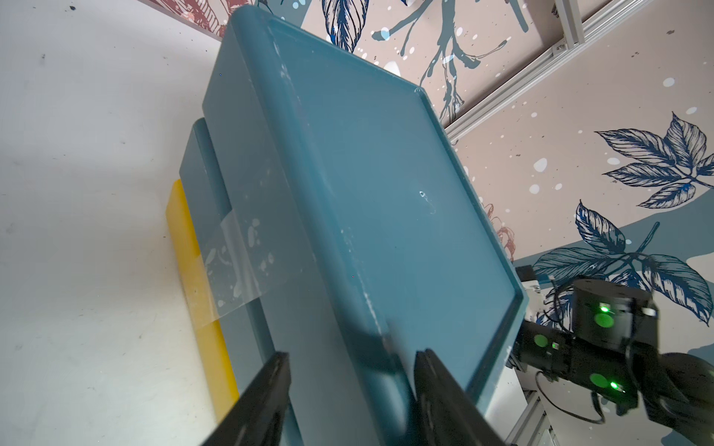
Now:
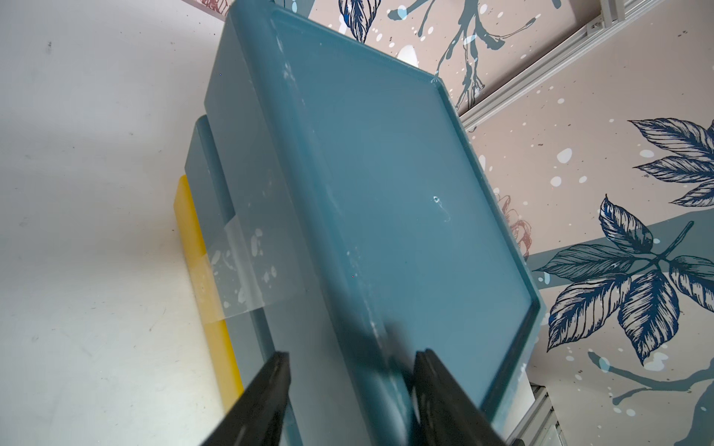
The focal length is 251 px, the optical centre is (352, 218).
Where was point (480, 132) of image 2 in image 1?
[462, 144]
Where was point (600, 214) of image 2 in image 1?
[576, 218]
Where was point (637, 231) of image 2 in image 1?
[611, 233]
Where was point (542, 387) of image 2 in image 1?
[534, 391]
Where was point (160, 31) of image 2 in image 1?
[153, 47]
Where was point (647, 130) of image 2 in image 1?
[611, 140]
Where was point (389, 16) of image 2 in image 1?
[373, 37]
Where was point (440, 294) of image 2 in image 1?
[429, 278]
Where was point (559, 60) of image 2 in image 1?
[530, 78]
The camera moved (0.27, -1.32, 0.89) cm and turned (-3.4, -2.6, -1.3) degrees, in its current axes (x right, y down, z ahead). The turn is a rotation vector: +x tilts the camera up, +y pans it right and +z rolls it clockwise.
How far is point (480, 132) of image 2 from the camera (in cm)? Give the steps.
Same point in image 1: (462, 144)
Lens distortion: small
Corrected for the turn = (462, 144) rotated by (3.4, 2.6, 1.3) degrees = (480, 128)
Parallax in y = 128 − 132 = -4 px, too small to triangulate
Estimated depth ≈ 81.7 cm
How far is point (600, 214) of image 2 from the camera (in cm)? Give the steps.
Same point in image 1: (576, 218)
Lens distortion: small
Corrected for the turn = (576, 218) rotated by (3.4, 2.6, 1.3) degrees = (598, 208)
Parallax in y = 208 − 214 = -6 px, too small to triangulate
Estimated depth ≈ 59.2 cm
